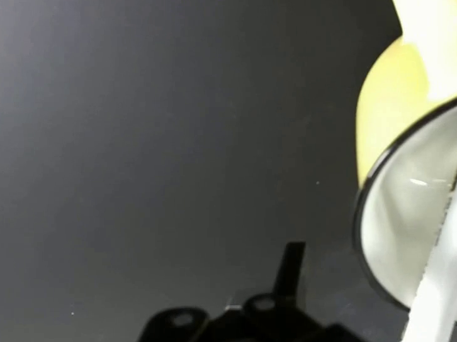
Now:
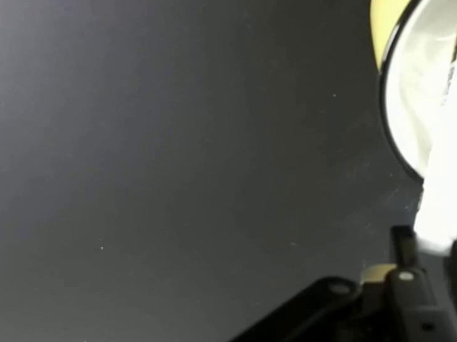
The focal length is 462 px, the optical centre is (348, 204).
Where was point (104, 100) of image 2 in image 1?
[84, 175]
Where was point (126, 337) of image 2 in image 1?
out of view
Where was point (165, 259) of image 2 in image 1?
[138, 327]
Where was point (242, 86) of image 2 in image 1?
[225, 169]
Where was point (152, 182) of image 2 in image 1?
[128, 253]
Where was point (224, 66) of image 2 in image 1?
[208, 149]
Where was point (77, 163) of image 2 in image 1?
[53, 232]
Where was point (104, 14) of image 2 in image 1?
[89, 96]
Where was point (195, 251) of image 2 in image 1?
hidden
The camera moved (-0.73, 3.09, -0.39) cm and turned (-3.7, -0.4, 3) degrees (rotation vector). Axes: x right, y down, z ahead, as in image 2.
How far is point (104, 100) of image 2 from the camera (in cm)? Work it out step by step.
Match in image 1: (84, 175)
Lens distortion: small
With the camera's turn undone = (84, 175) rotated by (3.7, 0.4, -3) degrees = (85, 159)
Parallax in y = 159 - 100 = 59 px
Pixels from centre = 159 - 204 = -45 px
Depth = (focal length · move down - pixels from centre · move ahead) / parallax = (462 · 3.09 - (-45) · (-0.39)) / 59 = (1427.58 - 17.55) / 59 = 1410.03 / 59 = 23.9 cm
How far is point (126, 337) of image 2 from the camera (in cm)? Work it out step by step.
Match in image 1: out of view, so can't triangulate
Estimated depth ≈ 37.1 cm
